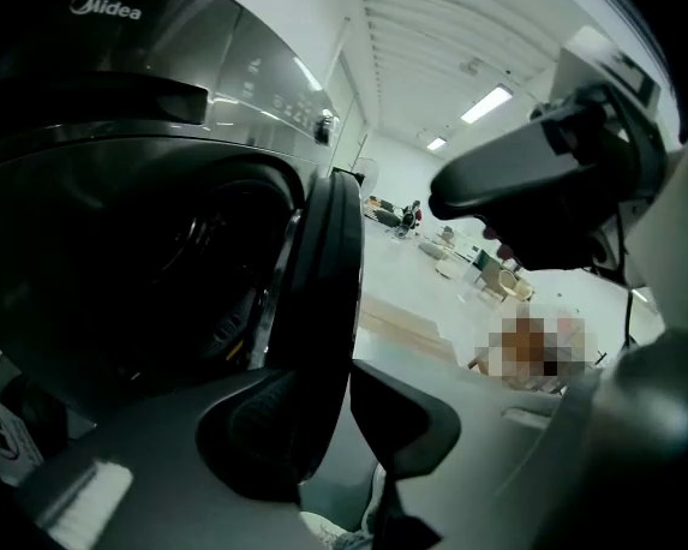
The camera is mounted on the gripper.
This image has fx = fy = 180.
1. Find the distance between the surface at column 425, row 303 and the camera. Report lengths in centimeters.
It's roughly 208.6 centimeters from the lens.
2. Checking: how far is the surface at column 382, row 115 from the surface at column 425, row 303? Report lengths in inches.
Looks like 168.4 inches.
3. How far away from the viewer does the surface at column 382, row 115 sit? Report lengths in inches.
It's 134.8 inches away.
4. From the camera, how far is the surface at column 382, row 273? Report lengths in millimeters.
The camera is 2288 millimeters from the surface at column 382, row 273.
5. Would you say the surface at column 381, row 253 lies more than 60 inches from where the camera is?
yes
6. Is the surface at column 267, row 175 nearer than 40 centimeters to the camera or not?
yes
